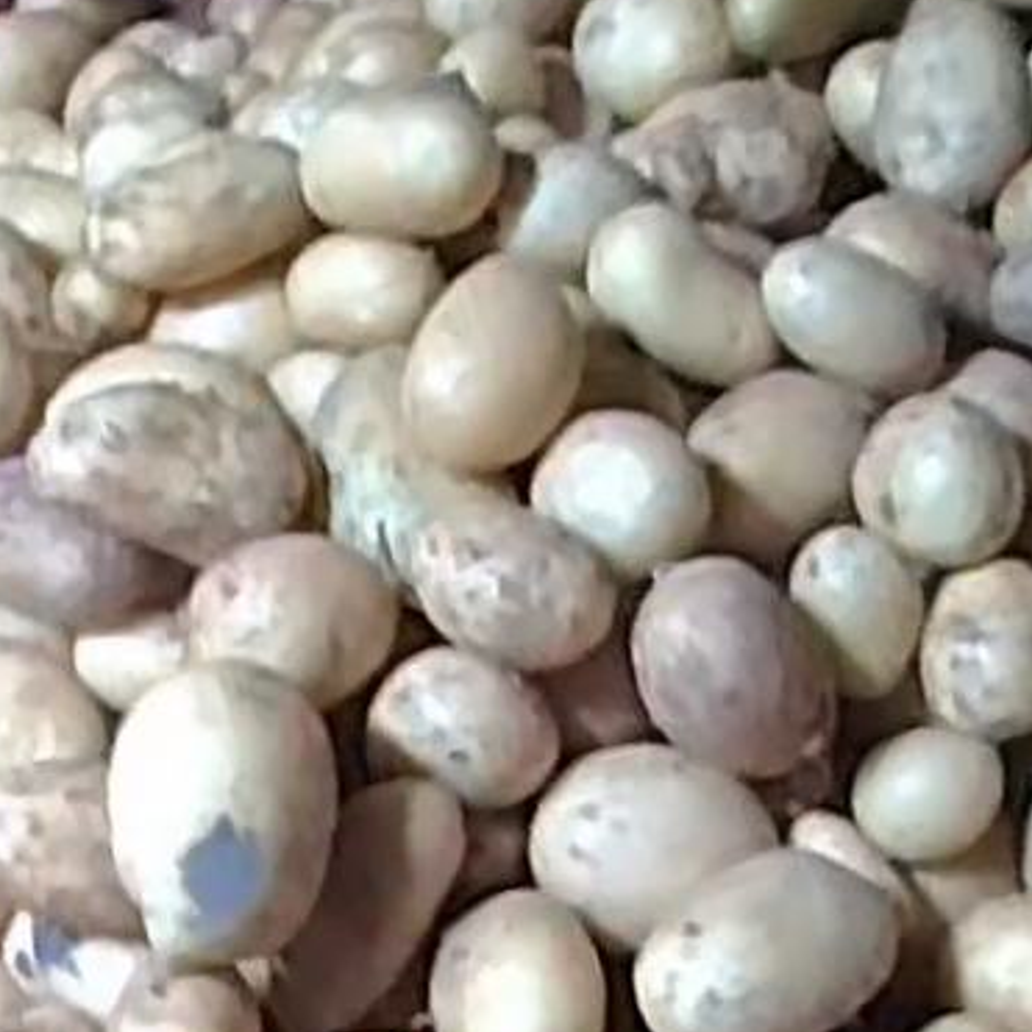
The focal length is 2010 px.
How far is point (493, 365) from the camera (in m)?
0.480
